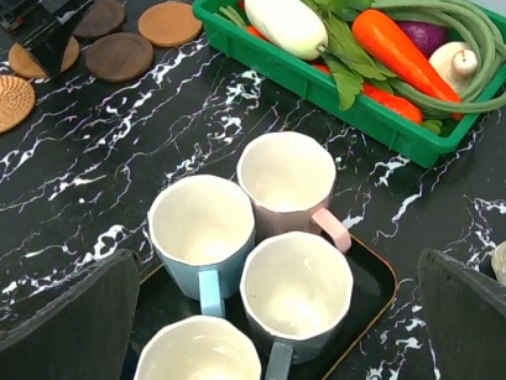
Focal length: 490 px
After turning the printed photo 180 degrees, which side of the light blue cup near x=202, y=227 is the pink-handled cup near x=285, y=168 on, left or right?
(A) right (B) left
(B) left
In 'from the camera, the light blue cup near x=202, y=227 is on the ___ of the pink-handled cup near x=285, y=168', which option is correct, left or right?
(A) right (B) left
(B) left
